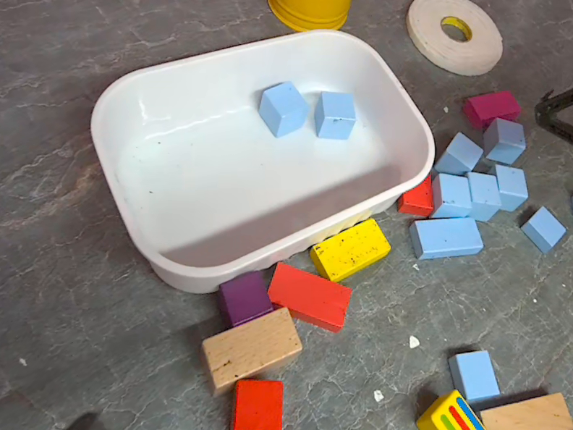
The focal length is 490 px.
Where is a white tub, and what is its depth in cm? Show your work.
Position in the image: (229, 198)
Edges: (221, 50), (308, 247)
Apparent span = √((308 - 221)² + (247 - 50)²) = 215 px
True span ≈ 16.7 cm
Distance = focal length · true span / apparent span = 490 · 16.7 / 215 = 38.1 cm
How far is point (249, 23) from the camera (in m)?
0.511
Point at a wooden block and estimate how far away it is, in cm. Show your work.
Position in the image: (258, 346)
Edges: (208, 368), (296, 331)
Apparent span = √((296 - 208)² + (368 - 331)²) = 95 px
True span ≈ 5.9 cm
Distance = focal length · true span / apparent span = 490 · 5.9 / 95 = 30.4 cm
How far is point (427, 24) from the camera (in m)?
0.578
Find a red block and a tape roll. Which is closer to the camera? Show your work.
Red block: at (316, 297), depth ≈ 36.2 cm
Tape roll: at (466, 56), depth ≈ 56.7 cm
Compare the depths: 36.2 < 56.7
Closer to the camera: red block
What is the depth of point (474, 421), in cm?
33.2
